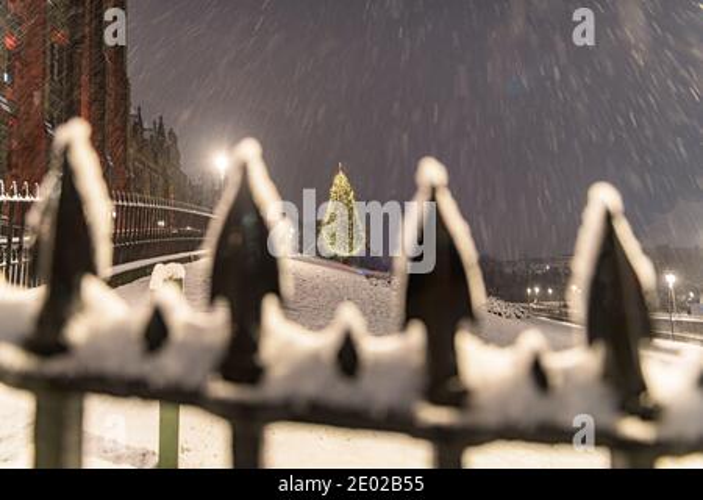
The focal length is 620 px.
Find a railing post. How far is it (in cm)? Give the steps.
Position in the image: (64, 292)
Opposite edges: (52, 464), (77, 121)
Apparent size = √((77 - 52)² + (464 - 121)²) = 344 px
Real size ≈ 28.5 cm
Distance from the camera = focal length × real size / apparent size = 620 × 28.5 / 344 = 51.4 cm
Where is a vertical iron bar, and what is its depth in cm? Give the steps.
Position in the image: (58, 430)
Opposite edges: (58, 392), (58, 467)
Apparent size = 467 - 392 = 75 px
Real size ≈ 6.2 cm
Distance from the camera = focal length × real size / apparent size = 620 × 6.2 / 75 = 51.3 cm
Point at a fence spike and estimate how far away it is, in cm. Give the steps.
Position in the image: (444, 285)
Opposite edges: (438, 163), (447, 403)
Apparent size = √((447 - 438)² + (403 - 163)²) = 240 px
Real size ≈ 19.1 cm
Distance from the camera = focal length × real size / apparent size = 620 × 19.1 / 240 = 49.3 cm
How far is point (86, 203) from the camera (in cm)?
51.7
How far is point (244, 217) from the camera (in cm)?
50.2
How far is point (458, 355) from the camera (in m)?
0.489
